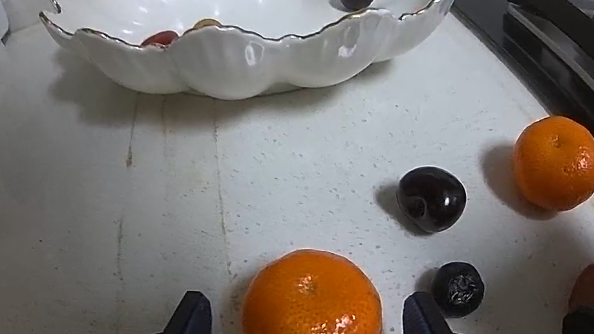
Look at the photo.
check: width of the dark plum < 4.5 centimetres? Yes
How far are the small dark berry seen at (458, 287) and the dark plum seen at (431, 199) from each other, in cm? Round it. Roughly 4 centimetres in a straight line.
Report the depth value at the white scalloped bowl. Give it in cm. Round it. Roughly 16 centimetres.
